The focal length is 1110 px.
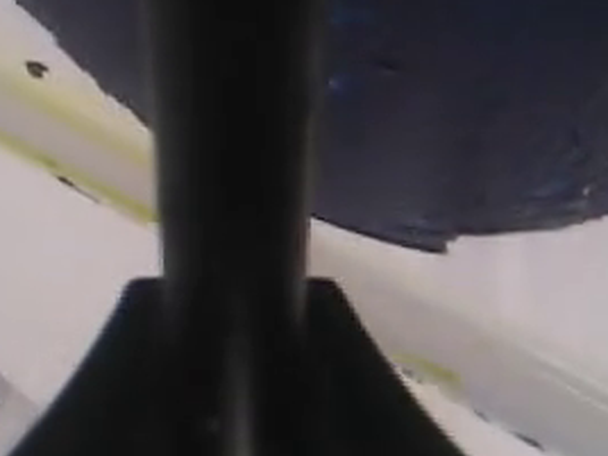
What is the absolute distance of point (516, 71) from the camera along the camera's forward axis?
0.146m

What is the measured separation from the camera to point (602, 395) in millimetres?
224

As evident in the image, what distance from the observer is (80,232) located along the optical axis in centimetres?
32.4

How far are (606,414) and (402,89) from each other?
0.311ft

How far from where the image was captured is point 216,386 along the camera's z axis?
0.105 m

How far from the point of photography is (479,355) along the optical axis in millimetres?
232

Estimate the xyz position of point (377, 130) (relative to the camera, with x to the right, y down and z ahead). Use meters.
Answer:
(0.012, -0.015, 0.178)

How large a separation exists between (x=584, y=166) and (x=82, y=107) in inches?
4.53

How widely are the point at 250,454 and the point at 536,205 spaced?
0.262 ft

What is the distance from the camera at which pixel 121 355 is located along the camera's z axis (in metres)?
0.099

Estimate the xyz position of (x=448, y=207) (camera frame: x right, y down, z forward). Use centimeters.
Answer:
(2.4, -0.4, 18.9)

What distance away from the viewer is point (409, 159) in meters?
0.181

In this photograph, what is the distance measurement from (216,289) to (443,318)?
0.445ft

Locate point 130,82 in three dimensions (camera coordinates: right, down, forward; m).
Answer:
(-0.033, -0.027, 0.211)

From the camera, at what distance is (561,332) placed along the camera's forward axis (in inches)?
8.26

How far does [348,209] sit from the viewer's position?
209mm
